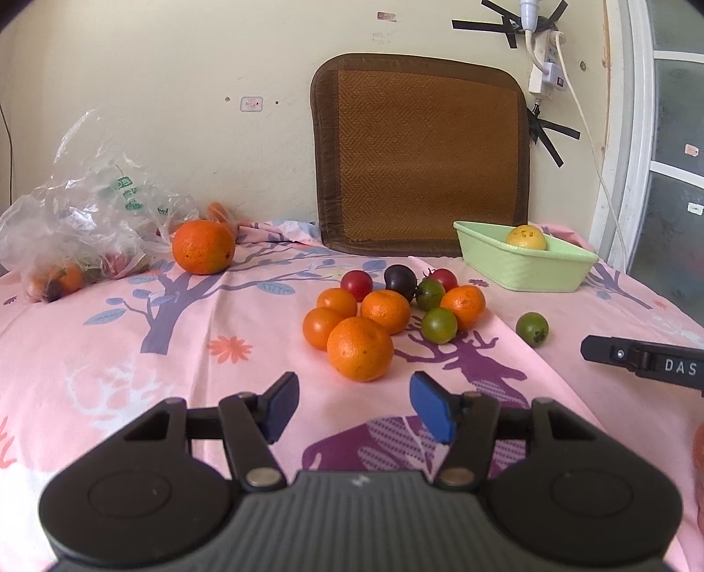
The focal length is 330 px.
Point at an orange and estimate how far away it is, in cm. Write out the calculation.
Position in the image: (360, 348)
Edges: (332, 330), (388, 368)
Size in pixels = √((388 − 332)² + (368 − 330)²) = 68 px
Actual size ≈ 4.1 cm
Distance = focal length × actual size ÷ size in pixels = 330 × 4.1 ÷ 68 = 19.9 cm
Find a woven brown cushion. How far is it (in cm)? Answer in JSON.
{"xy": [421, 144], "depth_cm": 47.3}
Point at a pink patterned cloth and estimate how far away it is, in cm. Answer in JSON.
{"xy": [133, 342], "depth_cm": 20.9}
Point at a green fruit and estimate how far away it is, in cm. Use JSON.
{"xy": [531, 326], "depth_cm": 23.7}
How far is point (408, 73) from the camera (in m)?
0.416
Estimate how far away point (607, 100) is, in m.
0.493
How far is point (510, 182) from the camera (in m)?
0.522
